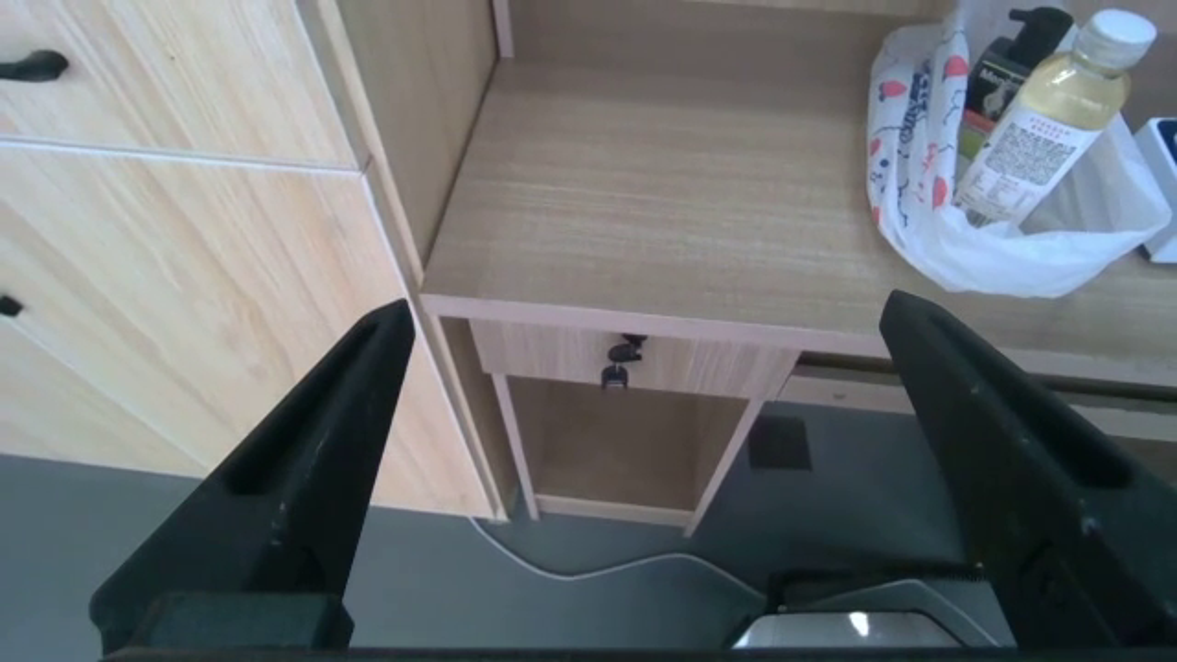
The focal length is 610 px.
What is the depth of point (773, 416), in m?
1.22
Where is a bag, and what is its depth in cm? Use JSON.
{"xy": [1097, 217], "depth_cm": 43.8}
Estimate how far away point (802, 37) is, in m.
0.69
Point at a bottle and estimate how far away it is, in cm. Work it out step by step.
Position in the image: (1069, 102)
Opposite edges: (1021, 89), (1088, 146)
Span in the image = √((1088 - 1021)² + (146 - 89)²) = 88 px
Actual span ≈ 6.0 cm
Depth = focal length × actual span / span in the image = 610 × 6.0 / 88 = 41.6 cm
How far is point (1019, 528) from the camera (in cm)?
8.7
